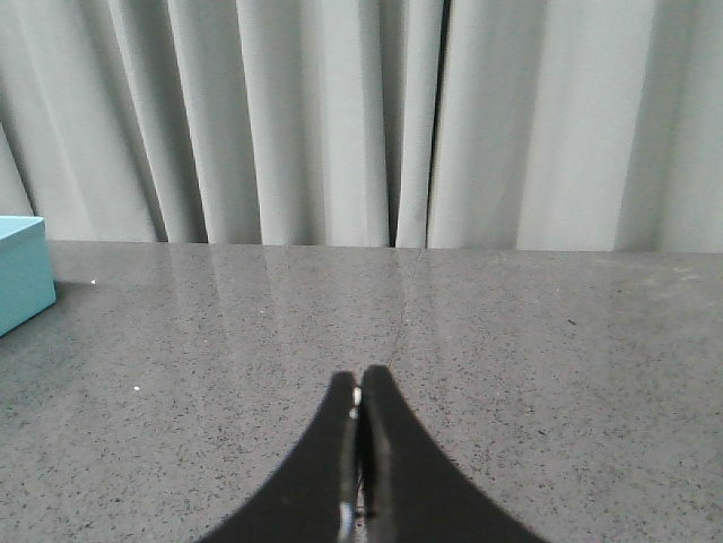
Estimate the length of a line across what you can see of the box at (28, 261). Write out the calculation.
Actual size ≈ 11.4 cm
Edges: (28, 216), (28, 319)
Size in pixels = 319 - 216 = 103 px
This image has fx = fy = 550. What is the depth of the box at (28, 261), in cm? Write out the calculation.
Depth = focal length · actual size / size in pixels = 550 · 11.4 / 103 = 60.9 cm
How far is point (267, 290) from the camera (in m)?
0.660
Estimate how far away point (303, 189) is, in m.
0.785
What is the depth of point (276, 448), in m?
0.411
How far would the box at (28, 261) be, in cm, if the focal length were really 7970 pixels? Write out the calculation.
Depth = focal length · actual size / size in pixels = 7970 · 11.4 / 103 = 882.1 cm
